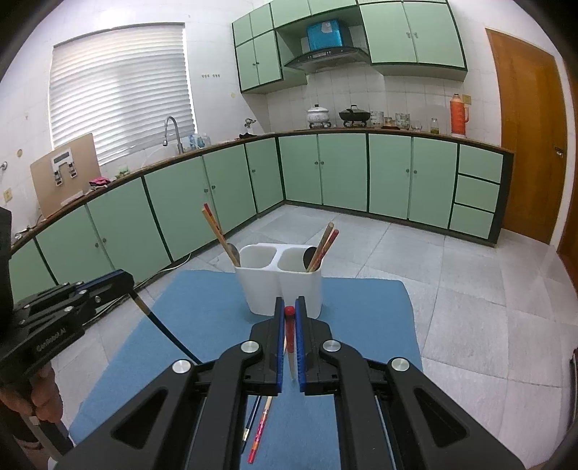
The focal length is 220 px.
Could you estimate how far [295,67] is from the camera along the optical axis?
1707mm

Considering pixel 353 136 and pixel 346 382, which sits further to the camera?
pixel 353 136

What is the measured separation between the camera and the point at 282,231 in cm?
185.8

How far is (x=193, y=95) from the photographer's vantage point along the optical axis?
66.97 inches

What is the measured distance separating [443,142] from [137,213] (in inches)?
85.34

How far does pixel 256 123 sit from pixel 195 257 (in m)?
1.793

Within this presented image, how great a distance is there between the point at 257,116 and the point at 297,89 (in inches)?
23.88

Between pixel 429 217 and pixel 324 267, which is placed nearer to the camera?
pixel 324 267

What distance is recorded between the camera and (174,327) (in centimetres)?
40.9

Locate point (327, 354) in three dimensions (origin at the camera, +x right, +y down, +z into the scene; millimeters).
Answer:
(13, 38, 71)

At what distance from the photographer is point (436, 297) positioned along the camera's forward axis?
99.2cm

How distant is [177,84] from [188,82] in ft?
0.425

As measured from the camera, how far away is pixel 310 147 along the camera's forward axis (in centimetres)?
190.2

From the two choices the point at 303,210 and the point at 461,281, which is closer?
the point at 461,281

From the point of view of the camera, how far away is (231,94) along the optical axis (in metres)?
2.034

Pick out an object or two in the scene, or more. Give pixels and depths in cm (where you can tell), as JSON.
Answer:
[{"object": "dark blue chopstick", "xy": [163, 329]}, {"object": "red-topped chopstick", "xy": [289, 329]}, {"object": "blue mat", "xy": [361, 325], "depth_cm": 37.1}, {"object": "white two-compartment holder", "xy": [282, 289], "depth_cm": 36.7}]

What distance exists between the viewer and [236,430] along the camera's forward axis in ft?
0.129

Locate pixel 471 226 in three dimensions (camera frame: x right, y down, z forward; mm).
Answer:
(1424, -154, 1300)
